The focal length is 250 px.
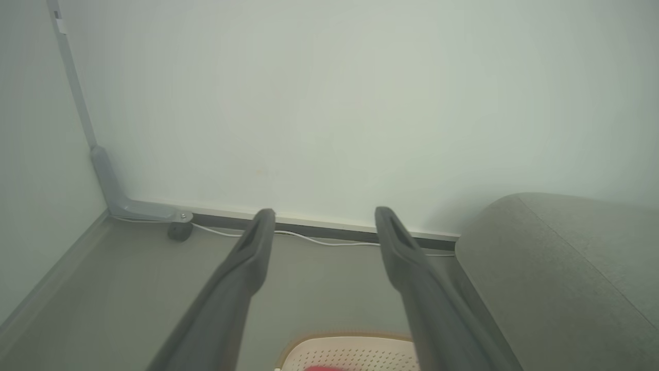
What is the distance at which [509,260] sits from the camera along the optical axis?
53.6 cm

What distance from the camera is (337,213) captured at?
2.564 feet

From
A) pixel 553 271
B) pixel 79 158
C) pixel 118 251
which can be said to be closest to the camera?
pixel 553 271

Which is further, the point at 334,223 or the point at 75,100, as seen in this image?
the point at 334,223

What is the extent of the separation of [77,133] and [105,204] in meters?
0.200

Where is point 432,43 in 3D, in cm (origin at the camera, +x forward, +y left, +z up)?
(51.2, -21.0, 31.7)

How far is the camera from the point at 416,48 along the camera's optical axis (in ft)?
1.693

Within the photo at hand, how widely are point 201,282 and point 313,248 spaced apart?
321mm

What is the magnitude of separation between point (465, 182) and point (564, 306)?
396 millimetres

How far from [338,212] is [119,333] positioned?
588 mm

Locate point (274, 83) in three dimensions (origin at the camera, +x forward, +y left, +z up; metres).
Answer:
(0.543, 0.124, 0.246)

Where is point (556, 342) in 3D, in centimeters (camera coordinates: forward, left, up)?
(41.4, -39.1, -25.6)

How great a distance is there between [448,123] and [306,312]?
1.906ft

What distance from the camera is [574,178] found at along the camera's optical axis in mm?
745

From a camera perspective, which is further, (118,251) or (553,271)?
(118,251)

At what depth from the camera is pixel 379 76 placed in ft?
1.794

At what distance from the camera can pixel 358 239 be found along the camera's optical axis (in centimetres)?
83.6

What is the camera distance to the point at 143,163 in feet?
2.087

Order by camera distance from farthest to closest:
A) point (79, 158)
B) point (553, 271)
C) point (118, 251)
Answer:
point (118, 251), point (79, 158), point (553, 271)

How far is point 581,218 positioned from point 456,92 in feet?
1.222

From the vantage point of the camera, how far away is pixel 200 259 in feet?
2.185

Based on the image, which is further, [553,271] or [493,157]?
[493,157]

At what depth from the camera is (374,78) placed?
0.549 m
